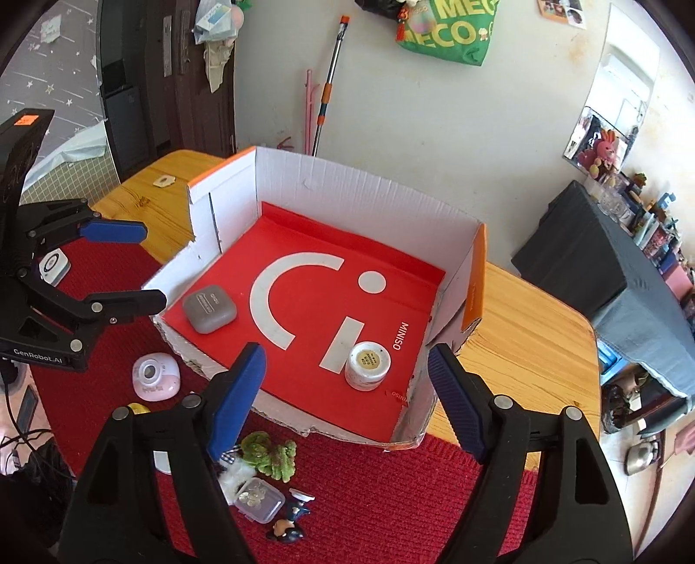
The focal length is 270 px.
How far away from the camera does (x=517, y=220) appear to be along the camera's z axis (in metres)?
1.032

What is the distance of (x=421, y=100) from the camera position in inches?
36.16

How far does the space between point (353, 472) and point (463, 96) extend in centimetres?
119.2

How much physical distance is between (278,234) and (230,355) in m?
0.169

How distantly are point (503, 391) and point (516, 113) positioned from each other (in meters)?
1.049

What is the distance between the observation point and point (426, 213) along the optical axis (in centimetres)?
26.4

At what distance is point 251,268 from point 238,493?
0.231 m

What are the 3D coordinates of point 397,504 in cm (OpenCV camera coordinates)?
(4.1, 17.4, 15.4)

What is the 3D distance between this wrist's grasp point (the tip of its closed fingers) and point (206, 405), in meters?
0.074

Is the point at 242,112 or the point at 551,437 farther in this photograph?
the point at 242,112

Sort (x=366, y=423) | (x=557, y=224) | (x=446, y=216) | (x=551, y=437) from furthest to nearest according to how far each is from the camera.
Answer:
(x=557, y=224)
(x=446, y=216)
(x=366, y=423)
(x=551, y=437)

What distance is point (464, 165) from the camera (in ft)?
3.340

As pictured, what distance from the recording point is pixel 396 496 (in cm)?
15.8

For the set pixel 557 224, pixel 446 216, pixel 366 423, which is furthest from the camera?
pixel 557 224

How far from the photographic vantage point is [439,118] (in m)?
0.931

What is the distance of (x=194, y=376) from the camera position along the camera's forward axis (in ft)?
0.674

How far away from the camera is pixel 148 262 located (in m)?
0.278

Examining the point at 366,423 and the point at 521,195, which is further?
the point at 521,195

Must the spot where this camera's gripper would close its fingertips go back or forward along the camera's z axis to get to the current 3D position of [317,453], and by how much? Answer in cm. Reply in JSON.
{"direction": "forward", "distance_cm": 5.0}

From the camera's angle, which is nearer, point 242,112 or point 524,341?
point 524,341

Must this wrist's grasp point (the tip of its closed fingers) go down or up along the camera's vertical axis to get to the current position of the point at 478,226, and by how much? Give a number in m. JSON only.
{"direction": "up", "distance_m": 0.091}

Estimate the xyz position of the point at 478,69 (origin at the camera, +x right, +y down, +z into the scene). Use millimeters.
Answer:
(511, -814, 696)

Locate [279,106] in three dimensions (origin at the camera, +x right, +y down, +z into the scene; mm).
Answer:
(-314, -834, 1065)

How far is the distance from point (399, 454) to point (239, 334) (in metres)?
0.179

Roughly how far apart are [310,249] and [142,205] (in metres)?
0.324

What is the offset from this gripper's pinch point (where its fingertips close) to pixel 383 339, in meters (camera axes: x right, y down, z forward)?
(0.036, 0.019, 0.124)

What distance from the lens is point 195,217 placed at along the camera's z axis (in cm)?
23.9
